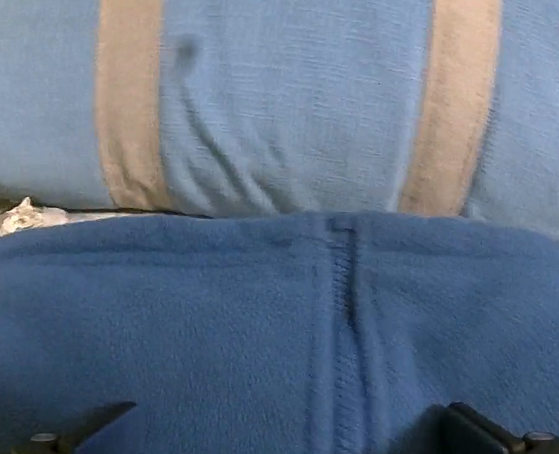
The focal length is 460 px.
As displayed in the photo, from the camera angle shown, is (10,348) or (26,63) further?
(26,63)

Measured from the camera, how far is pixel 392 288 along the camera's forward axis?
153mm

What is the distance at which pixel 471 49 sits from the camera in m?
0.237

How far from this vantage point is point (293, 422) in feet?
0.399

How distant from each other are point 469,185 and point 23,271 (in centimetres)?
24.7

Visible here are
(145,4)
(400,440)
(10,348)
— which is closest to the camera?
(400,440)

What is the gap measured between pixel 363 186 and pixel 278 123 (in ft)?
0.209

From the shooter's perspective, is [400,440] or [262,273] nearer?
[400,440]

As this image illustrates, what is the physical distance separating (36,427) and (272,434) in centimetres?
7.5

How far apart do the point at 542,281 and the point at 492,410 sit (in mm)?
62

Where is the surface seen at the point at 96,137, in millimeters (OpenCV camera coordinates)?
(-116, -60, 275)

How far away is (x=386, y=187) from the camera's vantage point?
0.277m

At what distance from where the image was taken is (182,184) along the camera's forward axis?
0.959ft

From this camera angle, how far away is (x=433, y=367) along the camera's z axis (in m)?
0.134

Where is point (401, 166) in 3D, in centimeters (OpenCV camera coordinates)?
(7.2, -3.8, 26.8)

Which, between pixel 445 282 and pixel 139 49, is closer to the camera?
pixel 445 282

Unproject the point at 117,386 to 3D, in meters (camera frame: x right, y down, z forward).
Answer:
(-0.051, 0.048, 0.131)

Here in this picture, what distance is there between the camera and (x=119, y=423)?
108 millimetres

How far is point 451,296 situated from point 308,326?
0.174 ft

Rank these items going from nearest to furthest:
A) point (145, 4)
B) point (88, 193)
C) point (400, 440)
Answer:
point (400, 440), point (145, 4), point (88, 193)

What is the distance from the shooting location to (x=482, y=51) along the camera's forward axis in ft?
0.774

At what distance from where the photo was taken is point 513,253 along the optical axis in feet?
0.550

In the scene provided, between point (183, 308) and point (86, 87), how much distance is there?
18.2cm
